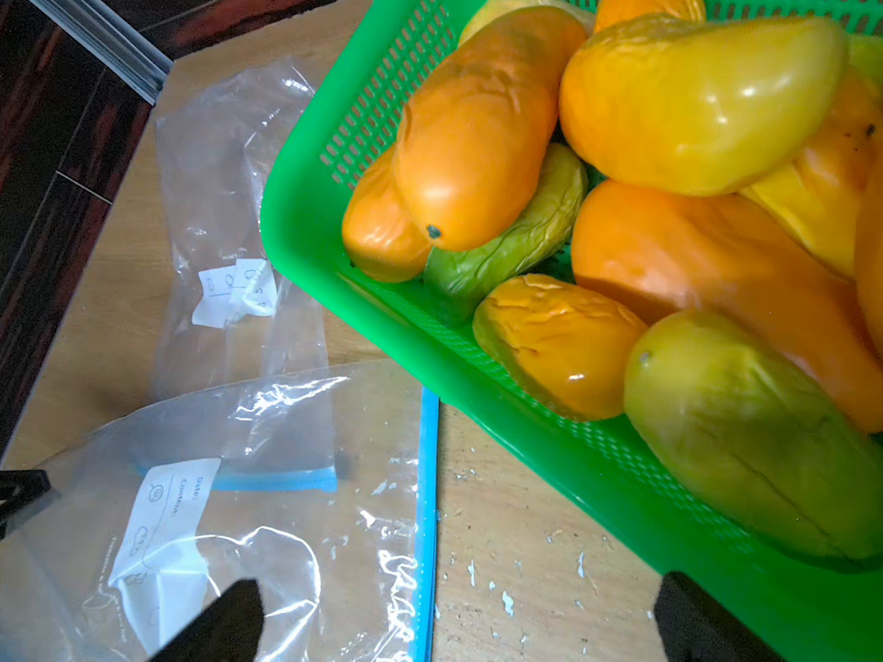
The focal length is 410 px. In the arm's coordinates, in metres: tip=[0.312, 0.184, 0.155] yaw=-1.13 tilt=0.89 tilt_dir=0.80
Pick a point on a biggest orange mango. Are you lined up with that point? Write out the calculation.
Biggest orange mango: pixel (480, 113)
Spot straight below the gripper: (562, 559)
Error right in the image ≈ 0.000 m
Error up in the image ≈ 0.177 m
Image right, in the arm's axes = (cos(yaw), sin(yaw)) = (cos(-1.13), sin(-1.13)) = (0.427, -0.904)
Image up, in the arm's axes = (-sin(yaw), cos(yaw)) = (0.904, 0.427)
Move = error right · image right + error up · image up = 0.000 · (0.427, -0.904) + 0.177 · (0.904, 0.427) = (0.160, 0.076) m
New position = tip + move = (0.312, 0.184) + (0.160, 0.076) = (0.472, 0.260) m
Distance to move = √(0.160² + 0.076²) = 0.177 m
Lined up (within 0.02 m)? 0.177 ≥ 0.02, so no
